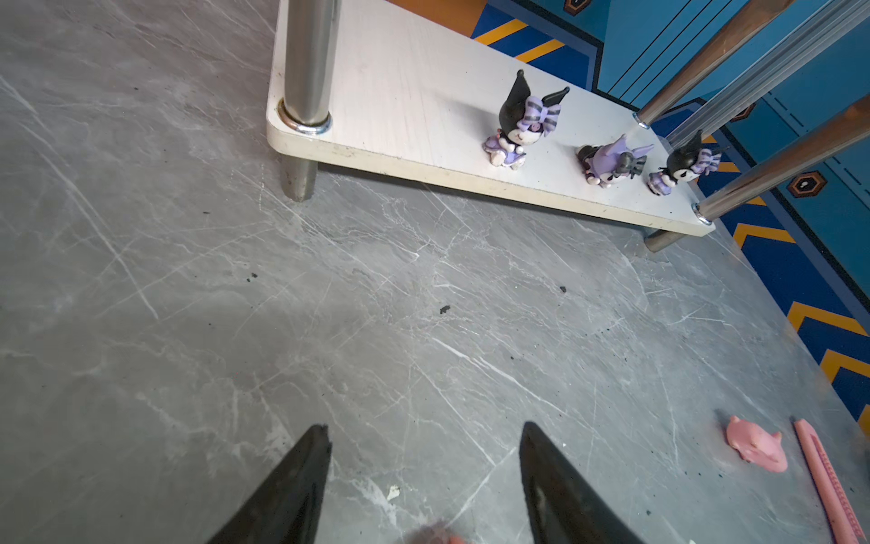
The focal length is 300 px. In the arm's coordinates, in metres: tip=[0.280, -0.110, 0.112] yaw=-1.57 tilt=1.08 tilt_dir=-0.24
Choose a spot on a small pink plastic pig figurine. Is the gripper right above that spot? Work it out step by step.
Small pink plastic pig figurine: pixel (759, 448)
Spot straight below the gripper: (348, 457)
Gap right in the picture ≈ 0.377 m
Gap up in the picture ≈ 0.007 m
Picture right, in the arm's axes = (cos(yaw), sin(yaw)) = (cos(-1.57), sin(-1.57)) = (0.001, -1.000)
Picture up, in the arm's axes = (-sin(yaw), cos(yaw)) = (1.000, 0.001)
Move = gap right × picture right + gap up × picture up = 0.377 × (0.001, -1.000) + 0.007 × (1.000, 0.001) = (0.007, -0.377) m
New position = tip + move = (0.280, -0.110) + (0.007, -0.377) = (0.287, -0.487) m
Length of the move = √(0.007² + (-0.377)²) = 0.377 m
Lined up (within 0.02 m)? 0.377 ≥ 0.02, so no
